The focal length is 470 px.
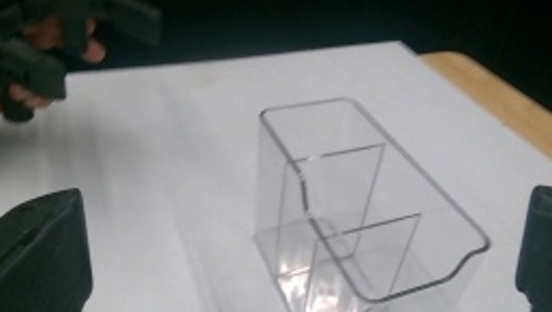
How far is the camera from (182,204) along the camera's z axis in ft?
1.128

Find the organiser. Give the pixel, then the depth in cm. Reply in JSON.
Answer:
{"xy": [366, 251], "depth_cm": 23.7}

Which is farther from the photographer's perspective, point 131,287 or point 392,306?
point 131,287

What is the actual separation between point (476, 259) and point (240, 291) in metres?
0.146

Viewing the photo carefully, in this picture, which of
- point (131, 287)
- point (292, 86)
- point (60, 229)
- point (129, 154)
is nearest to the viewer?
point (60, 229)

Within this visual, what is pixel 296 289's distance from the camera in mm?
257

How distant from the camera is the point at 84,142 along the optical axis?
0.392 m

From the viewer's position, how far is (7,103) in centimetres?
33.9

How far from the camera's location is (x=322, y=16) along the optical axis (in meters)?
1.191

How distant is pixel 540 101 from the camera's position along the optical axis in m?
1.461

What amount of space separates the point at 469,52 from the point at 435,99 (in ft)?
3.545

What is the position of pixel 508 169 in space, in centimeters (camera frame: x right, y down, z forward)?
(20.3, 1.3, 41.1)

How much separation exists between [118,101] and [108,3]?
13.5cm

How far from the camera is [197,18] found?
1031 mm

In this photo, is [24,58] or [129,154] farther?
[129,154]

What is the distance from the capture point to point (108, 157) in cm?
38.0

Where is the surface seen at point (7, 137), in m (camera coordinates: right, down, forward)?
(-0.228, -0.015, 0.386)

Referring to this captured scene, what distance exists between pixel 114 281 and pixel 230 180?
122 mm
